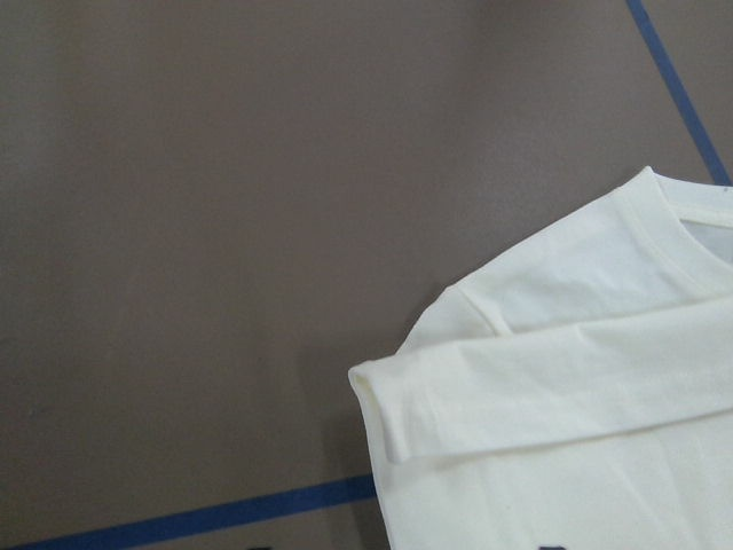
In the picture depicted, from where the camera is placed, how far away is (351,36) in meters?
0.318

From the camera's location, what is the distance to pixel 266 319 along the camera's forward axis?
0.840 feet

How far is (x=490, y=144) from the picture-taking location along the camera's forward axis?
292 mm

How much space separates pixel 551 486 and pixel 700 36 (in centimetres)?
28.5

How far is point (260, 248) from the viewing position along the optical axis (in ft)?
0.882

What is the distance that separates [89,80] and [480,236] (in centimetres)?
23.6

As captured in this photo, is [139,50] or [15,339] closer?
[15,339]

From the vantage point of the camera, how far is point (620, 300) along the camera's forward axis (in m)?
0.256

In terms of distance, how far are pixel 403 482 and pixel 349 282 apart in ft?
0.314

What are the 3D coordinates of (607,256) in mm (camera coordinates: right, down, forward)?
(120, -11, 265)

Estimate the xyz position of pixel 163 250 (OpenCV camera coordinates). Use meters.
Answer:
(-0.102, -0.014, 0.268)

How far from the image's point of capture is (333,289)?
262 millimetres

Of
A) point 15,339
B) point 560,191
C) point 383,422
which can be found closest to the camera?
point 383,422

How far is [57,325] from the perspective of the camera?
0.253 metres

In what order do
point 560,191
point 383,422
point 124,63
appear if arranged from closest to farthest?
point 383,422
point 560,191
point 124,63

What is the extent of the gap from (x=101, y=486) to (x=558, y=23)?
1.147 ft

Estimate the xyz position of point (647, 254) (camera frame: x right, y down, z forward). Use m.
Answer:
(0.140, -0.012, 0.266)

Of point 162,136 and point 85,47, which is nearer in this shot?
point 162,136

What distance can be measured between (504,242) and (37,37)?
0.296m

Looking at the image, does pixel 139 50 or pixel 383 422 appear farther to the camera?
pixel 139 50

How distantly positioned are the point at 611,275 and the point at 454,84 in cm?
13.8

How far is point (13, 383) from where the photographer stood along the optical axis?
0.799ft

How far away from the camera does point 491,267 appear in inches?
10.36
